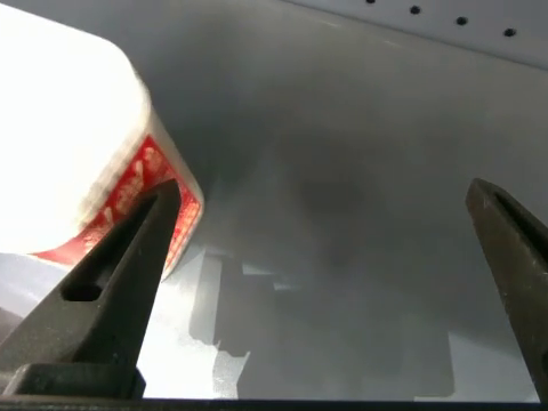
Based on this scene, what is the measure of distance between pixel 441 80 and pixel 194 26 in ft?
0.499

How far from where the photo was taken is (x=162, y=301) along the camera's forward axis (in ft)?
0.544

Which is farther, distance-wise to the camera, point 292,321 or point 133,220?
point 292,321

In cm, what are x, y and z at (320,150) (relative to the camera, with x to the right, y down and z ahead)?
(2.3, -2.8, 19.2)

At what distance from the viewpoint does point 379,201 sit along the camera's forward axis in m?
0.179

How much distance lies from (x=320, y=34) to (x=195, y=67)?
7.6 centimetres

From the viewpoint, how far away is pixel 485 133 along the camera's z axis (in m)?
0.195

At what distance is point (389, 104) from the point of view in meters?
0.204

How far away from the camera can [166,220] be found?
117mm

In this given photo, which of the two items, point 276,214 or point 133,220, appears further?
point 276,214

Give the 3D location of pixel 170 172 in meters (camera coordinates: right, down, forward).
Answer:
(-0.036, -0.011, 0.134)

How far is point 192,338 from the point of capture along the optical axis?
0.518 ft

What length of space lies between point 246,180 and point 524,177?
5.40 inches

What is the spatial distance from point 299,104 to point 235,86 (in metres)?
0.038

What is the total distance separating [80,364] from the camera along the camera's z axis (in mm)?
68

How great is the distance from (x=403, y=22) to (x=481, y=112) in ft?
0.226

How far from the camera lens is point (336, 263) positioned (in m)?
0.167

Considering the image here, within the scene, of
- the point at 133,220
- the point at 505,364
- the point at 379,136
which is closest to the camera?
the point at 133,220

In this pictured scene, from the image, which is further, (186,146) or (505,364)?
(186,146)

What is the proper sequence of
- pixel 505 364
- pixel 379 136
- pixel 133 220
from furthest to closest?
1. pixel 379 136
2. pixel 505 364
3. pixel 133 220

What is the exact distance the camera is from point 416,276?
0.164 metres

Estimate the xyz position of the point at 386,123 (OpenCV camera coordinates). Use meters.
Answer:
(0.059, -0.043, 0.199)

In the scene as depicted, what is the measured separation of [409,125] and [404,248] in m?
0.069
